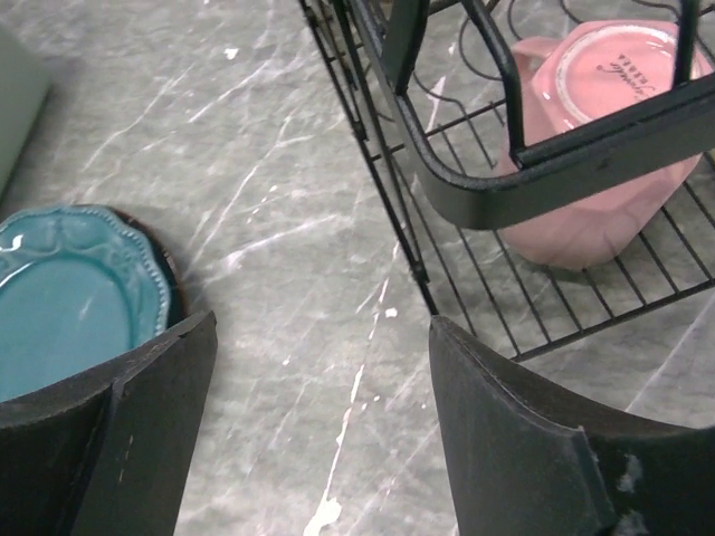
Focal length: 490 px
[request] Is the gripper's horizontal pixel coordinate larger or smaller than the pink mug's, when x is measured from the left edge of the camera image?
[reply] Smaller
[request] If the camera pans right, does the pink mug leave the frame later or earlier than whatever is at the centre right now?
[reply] Later
